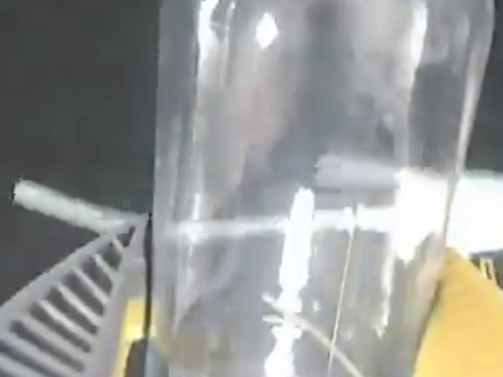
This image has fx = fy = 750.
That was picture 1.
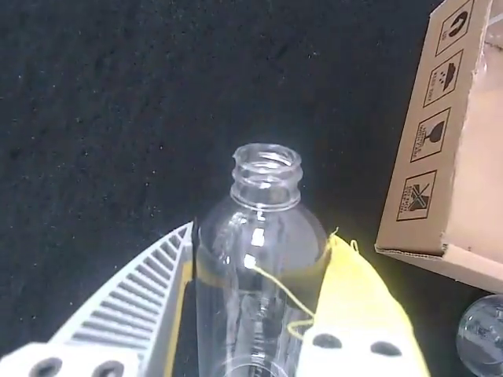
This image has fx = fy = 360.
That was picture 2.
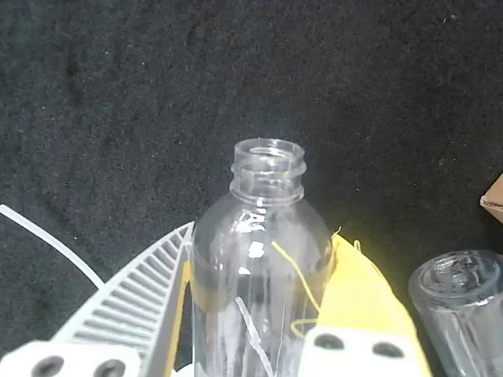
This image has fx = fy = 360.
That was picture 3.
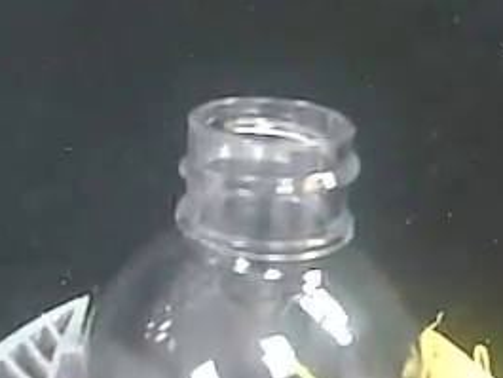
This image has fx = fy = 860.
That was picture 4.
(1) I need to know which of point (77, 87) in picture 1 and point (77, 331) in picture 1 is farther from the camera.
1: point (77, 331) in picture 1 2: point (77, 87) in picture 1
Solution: 2: point (77, 87) in picture 1
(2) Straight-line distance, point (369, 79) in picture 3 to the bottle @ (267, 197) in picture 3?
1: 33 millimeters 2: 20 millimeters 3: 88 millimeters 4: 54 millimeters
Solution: 3: 88 millimeters
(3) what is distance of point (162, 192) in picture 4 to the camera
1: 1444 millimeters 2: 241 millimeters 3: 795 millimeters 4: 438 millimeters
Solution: 2: 241 millimeters
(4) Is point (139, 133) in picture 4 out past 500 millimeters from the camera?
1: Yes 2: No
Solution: 2: No
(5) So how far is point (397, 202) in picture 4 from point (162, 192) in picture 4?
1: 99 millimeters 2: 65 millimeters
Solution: 2: 65 millimeters
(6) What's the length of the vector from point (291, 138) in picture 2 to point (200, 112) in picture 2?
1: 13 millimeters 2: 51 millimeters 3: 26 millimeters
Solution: 2: 51 millimeters
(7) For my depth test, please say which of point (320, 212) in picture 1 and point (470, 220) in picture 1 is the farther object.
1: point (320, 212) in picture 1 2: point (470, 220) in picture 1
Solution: 2: point (470, 220) in picture 1
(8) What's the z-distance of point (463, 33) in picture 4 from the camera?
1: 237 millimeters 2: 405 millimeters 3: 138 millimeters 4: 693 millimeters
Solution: 1: 237 millimeters
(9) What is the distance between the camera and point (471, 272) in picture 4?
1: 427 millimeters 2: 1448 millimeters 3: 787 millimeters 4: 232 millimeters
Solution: 4: 232 millimeters
